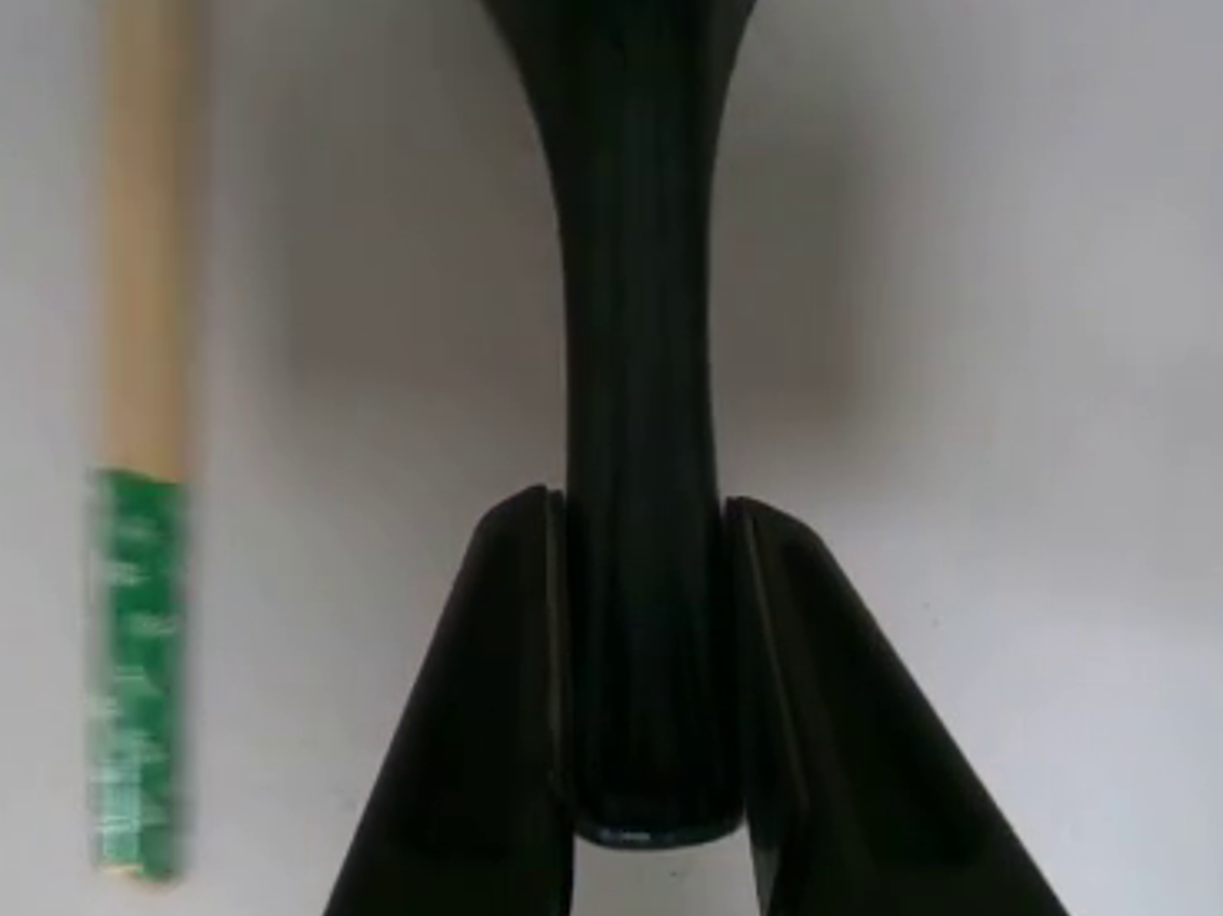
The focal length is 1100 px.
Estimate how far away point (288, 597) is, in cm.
20.5
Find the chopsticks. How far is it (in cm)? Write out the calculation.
Pixel: (144, 464)
Edge pixels: (96, 421), (190, 423)
Span in pixels = √((190 - 96)² + (423 - 421)²) = 94 px
Real span ≈ 1.7 cm
Depth = focal length × real span / span in pixels = 1100 × 1.7 / 94 = 19.9 cm
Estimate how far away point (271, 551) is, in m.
0.203
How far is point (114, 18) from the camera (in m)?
0.181
